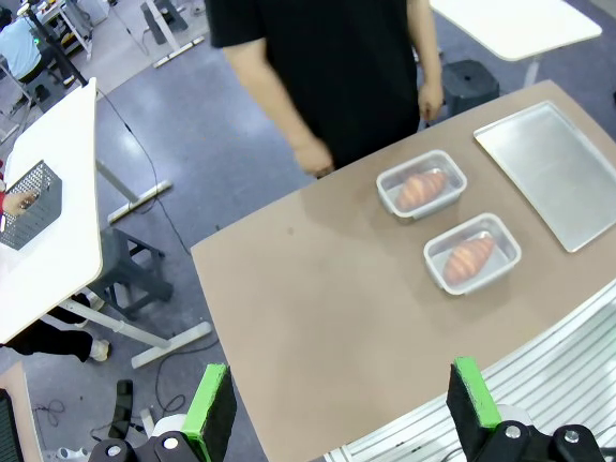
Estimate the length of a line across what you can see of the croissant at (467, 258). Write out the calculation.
Physical size ≈ 7.3 cm
Endpoints: (456, 247), (480, 270)
Size in the image = sqrt((480 - 456)^2 + (270 - 247)^2) = 33 px
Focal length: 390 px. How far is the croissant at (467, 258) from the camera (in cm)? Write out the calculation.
Distance = focal length * physical size / size in the image = 390 * 7.3 / 33 = 86.3 cm
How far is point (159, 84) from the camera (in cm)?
275.0
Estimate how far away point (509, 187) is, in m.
0.892
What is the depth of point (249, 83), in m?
0.776
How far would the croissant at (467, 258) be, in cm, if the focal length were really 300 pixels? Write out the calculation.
Distance = focal length * physical size / size in the image = 300 * 7.3 / 33 = 66.4 cm
